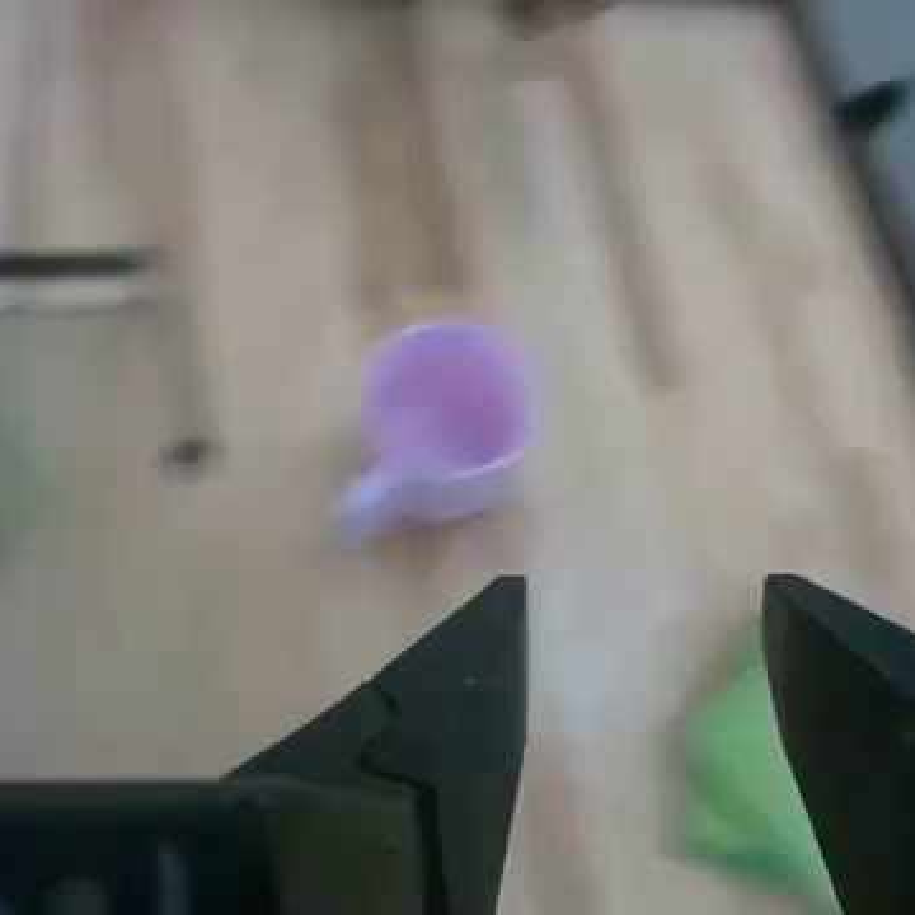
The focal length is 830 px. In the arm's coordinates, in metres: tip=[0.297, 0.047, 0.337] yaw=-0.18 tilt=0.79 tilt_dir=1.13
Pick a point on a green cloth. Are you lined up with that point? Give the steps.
Green cloth: at (748, 829)
Where the gripper would land if lowered vertically: (416, 755)
Error right in the image: about 0.169 m
Error up in the image: about -0.035 m
Image right, in the arm's axes = (cos(yaw), sin(yaw)) = (cos(-0.18), sin(-0.18)) = (0.984, -0.179)
Image up, in the arm's axes = (-sin(yaw), cos(yaw)) = (0.179, 0.984)
Move = error right * image right + error up * image up = 0.169 * (0.984, -0.179) + (-0.035) * (0.179, 0.984) = (0.160, -0.065) m
New position = tip + move = (0.297, 0.047) + (0.160, -0.065) = (0.457, -0.018) m
Distance to move = sqrt(0.160^2 + (-0.065)^2) = 0.173 m
Lined up (within 0.02 m)? 0.173 >= 0.02, so no
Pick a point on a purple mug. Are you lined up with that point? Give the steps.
Purple mug: at (448, 392)
Where the gripper would land if lowered vertically: (416, 755)
Error right in the image: about 0.002 m
Error up in the image: about 0.190 m
Image right, in the arm's axes = (cos(yaw), sin(yaw)) = (cos(-0.18), sin(-0.18)) = (0.984, -0.179)
Image up, in the arm's axes = (-sin(yaw), cos(yaw)) = (0.179, 0.984)
Move = error right * image right + error up * image up = 0.002 * (0.984, -0.179) + 0.190 * (0.179, 0.984) = (0.036, 0.187) m
New position = tip + move = (0.297, 0.047) + (0.036, 0.187) = (0.333, 0.234) m
Distance to move = sqrt(0.036^2 + 0.187^2) = 0.190 m
Lined up (within 0.02 m)? 0.190 >= 0.02, so no
